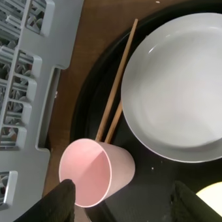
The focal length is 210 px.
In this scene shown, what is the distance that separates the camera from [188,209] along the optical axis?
0.219 ft

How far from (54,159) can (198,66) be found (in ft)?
0.945

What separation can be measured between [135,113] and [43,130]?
0.604ft

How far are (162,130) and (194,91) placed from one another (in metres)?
0.067

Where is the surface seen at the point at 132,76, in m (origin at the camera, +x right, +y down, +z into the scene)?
(0.032, -0.050, 0.311)

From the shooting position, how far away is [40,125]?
369 mm

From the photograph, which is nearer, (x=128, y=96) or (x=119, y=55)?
(x=128, y=96)

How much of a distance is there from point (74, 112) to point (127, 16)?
0.181 metres

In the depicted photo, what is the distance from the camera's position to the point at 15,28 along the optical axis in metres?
0.422

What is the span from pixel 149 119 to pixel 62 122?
0.170 meters

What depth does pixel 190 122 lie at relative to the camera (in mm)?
268

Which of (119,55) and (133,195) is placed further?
(119,55)

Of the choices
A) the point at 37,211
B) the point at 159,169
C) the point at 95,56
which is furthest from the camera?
the point at 95,56

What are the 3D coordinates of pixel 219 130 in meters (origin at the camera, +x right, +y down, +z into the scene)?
(0.131, 0.023, 0.249)

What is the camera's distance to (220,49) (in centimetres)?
26.0

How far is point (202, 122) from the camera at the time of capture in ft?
0.855

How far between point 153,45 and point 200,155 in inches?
6.27

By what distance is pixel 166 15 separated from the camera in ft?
0.961

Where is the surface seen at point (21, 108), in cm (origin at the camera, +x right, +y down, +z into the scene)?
(-14.6, -0.5, 35.4)

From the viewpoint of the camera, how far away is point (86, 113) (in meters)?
0.358

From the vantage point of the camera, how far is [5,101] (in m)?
0.320

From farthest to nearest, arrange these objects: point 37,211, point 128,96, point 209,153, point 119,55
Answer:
point 119,55
point 128,96
point 209,153
point 37,211
